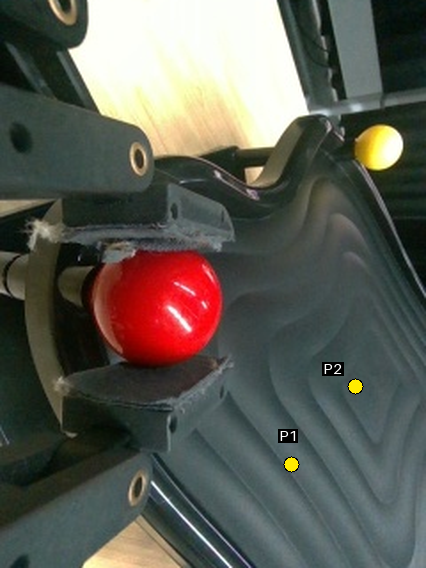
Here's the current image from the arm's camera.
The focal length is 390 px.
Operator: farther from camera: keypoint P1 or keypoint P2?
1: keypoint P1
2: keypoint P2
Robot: 2
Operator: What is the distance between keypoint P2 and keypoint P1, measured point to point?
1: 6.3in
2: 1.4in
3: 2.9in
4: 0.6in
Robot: 3
